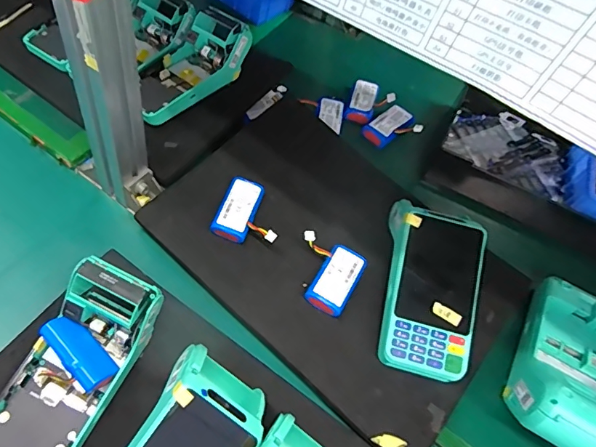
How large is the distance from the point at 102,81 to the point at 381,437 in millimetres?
376

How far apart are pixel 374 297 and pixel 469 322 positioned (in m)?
0.084

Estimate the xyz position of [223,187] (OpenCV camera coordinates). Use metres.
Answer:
(-0.082, -0.040, 0.474)

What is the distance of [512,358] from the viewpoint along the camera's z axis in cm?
46.1

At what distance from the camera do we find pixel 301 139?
544 millimetres

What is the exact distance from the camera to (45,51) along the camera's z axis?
0.543 meters

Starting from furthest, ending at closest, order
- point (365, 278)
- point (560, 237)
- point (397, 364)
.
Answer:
point (560, 237)
point (365, 278)
point (397, 364)

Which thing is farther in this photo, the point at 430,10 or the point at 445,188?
the point at 445,188

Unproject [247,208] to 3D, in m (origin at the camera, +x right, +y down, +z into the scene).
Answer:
(-0.054, -0.016, 0.455)

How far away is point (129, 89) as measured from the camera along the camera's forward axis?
1.210 feet

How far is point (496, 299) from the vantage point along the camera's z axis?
1.603 feet

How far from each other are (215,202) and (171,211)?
0.155 feet

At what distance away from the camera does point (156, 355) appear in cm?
38.5

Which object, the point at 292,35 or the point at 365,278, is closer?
the point at 365,278

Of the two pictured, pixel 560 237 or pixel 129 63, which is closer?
pixel 129 63

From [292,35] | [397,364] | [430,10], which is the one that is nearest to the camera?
[430,10]

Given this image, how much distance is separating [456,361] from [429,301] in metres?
0.055

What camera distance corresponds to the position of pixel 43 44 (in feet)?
1.771

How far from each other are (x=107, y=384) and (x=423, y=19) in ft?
1.112

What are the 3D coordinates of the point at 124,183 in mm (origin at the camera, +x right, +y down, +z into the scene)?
(-184, -42, 446)

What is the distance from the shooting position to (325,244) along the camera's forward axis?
47.1 cm

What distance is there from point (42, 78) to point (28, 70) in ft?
0.067

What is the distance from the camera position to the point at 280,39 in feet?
2.333
